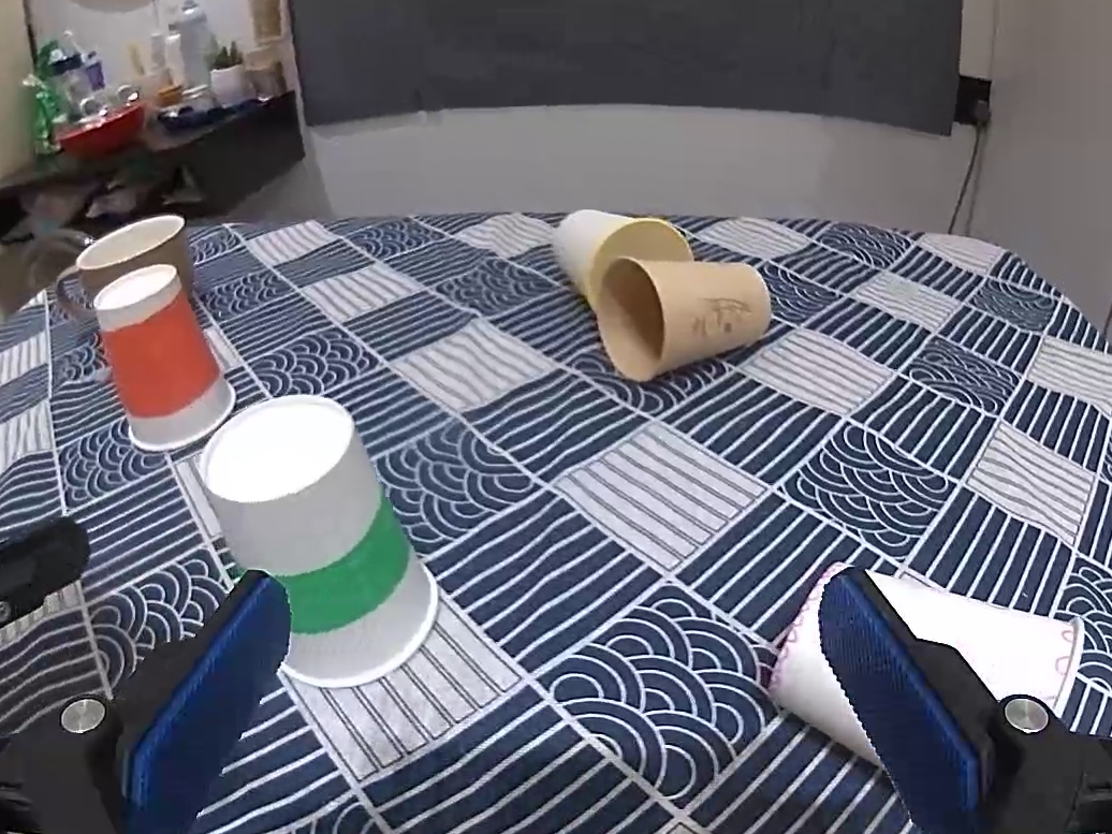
Sliding the brown cup at (705, 304) straight sideways in the image until it meets the orange-banded cup at (169, 381), which direction would it travel: right or left?

left

When passing the brown cup at (705, 304) over to the orange-banded cup at (169, 381), does the object travel rightward in the photo?

no

